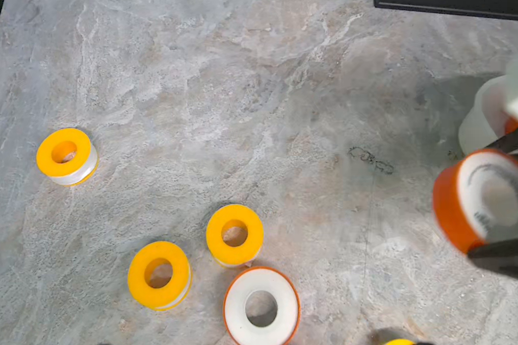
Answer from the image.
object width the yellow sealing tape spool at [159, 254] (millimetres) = 63
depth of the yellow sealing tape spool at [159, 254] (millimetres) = 344
